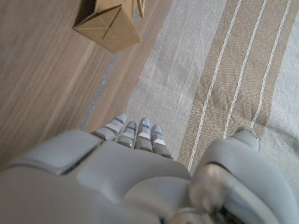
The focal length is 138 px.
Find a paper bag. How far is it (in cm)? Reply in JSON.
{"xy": [108, 22], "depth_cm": 17.2}
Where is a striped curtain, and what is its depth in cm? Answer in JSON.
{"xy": [246, 74], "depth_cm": 59.4}
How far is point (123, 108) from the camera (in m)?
0.502
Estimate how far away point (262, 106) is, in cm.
58.2
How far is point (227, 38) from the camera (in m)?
0.602
